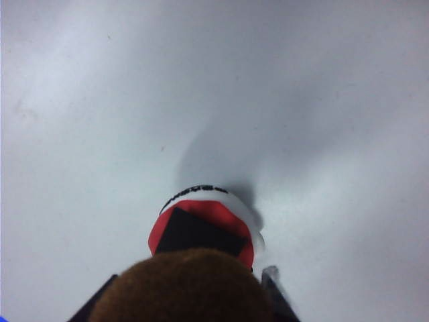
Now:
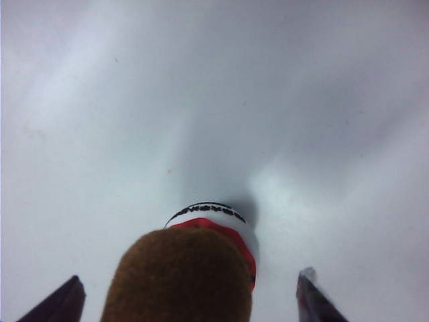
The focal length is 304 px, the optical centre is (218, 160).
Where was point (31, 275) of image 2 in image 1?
[24, 261]
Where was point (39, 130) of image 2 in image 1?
[30, 111]
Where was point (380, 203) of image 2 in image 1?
[371, 175]
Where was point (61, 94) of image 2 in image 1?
[52, 73]
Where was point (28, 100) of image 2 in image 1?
[20, 81]
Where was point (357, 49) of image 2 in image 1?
[345, 22]
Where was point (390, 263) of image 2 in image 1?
[383, 236]
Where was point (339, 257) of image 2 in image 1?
[332, 231]
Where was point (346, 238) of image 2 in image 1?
[339, 211]
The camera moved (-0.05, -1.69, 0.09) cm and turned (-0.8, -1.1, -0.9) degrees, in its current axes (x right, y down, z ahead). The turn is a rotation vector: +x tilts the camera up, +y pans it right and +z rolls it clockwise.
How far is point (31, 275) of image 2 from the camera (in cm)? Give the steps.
Same point in image 1: (24, 261)
Lens distortion: small
With the camera's turn undone = (24, 261) rotated by (0.8, 1.1, 0.9) degrees = (31, 252)
Disparity in y = 252 - 275 = -23 px
Pixels from centre = 252 - 160 = 92 px
Depth = (focal length * move down - pixels from centre * move ahead) / disparity = (304 * (-1.69) - 92 * 0.09) / (-23) = (-513.76 - 8.28) / (-23) = -522.04 / (-23) = 22.7 cm
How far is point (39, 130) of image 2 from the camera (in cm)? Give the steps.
Same point in image 1: (30, 111)
Lens distortion: small
With the camera's turn undone = (30, 111) rotated by (0.8, 1.1, 0.9) degrees = (38, 104)
Disparity in y = 104 - 130 = -26 px
Pixels from centre = 104 - 160 = -56 px
Depth = (focal length * move down - pixels from centre * move ahead) / disparity = (304 * (-1.69) - (-56) * 0.09) / (-26) = (-513.76 - (-5.04)) / (-26) = -508.72 / (-26) = 19.6 cm
